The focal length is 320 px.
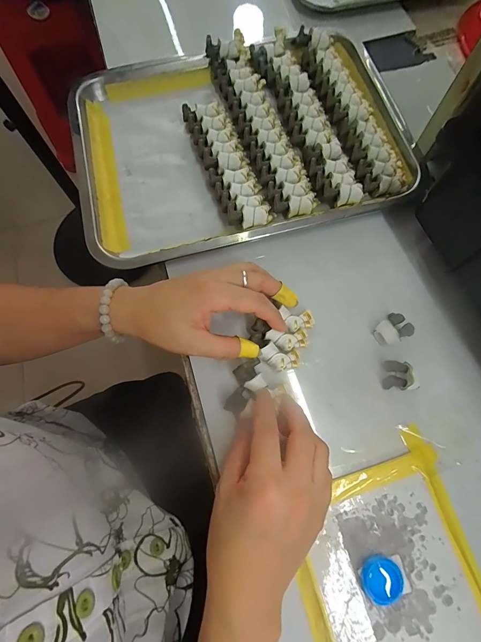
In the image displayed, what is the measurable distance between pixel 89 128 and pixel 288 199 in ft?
0.805

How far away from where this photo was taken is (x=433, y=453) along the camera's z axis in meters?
0.262

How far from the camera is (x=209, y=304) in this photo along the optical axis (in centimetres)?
23.8

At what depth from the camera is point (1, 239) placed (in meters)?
1.365

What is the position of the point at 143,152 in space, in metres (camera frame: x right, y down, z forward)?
(-0.108, -0.188, 0.356)

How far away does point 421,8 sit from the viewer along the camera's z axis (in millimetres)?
445

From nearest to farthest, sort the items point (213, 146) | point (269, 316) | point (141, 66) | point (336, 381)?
point (269, 316)
point (336, 381)
point (213, 146)
point (141, 66)

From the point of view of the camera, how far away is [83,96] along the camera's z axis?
36.9 cm

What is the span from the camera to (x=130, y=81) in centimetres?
38.0

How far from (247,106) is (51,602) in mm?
437

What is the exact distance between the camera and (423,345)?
29.5 centimetres

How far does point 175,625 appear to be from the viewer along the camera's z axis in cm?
26.3

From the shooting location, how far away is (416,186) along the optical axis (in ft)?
1.057

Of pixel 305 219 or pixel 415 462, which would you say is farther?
pixel 305 219

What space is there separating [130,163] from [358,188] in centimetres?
24.5

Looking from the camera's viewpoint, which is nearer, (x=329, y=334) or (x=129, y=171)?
(x=329, y=334)

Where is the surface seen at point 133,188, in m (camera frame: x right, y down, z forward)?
(-0.116, -0.143, 0.343)

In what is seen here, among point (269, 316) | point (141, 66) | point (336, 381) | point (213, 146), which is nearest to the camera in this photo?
point (269, 316)

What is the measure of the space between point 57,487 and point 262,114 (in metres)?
0.387

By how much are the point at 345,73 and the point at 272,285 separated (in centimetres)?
29.0

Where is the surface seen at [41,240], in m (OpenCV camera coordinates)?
(-0.866, -0.351, 1.381)

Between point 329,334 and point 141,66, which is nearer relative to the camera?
point 329,334

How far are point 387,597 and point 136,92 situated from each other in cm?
55.5
